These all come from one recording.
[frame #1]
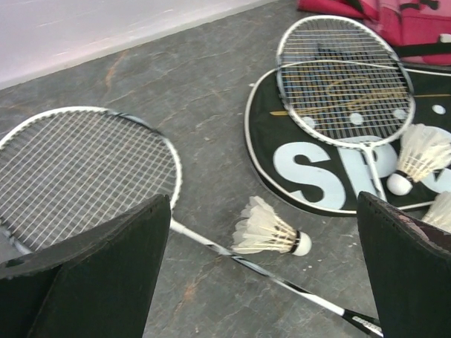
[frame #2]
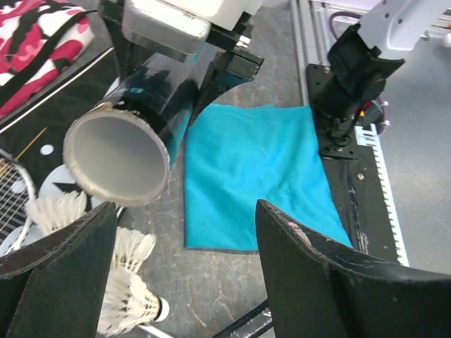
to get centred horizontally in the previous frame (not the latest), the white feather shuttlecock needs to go left.
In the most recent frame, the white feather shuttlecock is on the left.
